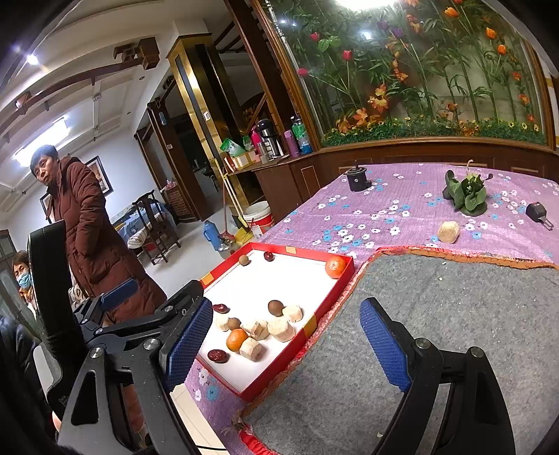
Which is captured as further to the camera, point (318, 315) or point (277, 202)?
point (277, 202)

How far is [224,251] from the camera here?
2.205 meters

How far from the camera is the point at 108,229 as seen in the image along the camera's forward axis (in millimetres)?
777

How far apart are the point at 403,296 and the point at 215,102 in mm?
2468

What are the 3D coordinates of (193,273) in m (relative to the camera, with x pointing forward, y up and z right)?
(2.242, -0.368, -1.025)

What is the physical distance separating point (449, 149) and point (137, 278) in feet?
6.065

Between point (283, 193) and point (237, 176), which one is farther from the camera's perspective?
point (237, 176)

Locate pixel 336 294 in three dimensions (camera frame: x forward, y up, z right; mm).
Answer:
(297, -77, 75)

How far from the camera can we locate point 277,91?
1.493 m

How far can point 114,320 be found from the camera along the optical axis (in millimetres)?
759

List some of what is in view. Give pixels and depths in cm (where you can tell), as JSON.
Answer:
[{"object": "maroon coat", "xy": [87, 231]}, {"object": "grey felt mat", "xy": [454, 315], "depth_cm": 19.4}, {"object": "stray pale chunk", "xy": [448, 232], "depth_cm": 28.8}, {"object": "red-rimmed white tray", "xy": [291, 277], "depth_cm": 37.9}, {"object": "orange", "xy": [237, 339], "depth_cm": 25.3}]

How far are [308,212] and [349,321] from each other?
38.2 cm

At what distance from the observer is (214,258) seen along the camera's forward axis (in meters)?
2.380

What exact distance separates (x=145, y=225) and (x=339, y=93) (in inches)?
114.09

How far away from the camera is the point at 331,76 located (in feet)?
3.821

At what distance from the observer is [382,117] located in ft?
3.767

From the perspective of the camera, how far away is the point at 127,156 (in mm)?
3778

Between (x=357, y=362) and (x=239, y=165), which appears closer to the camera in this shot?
(x=357, y=362)
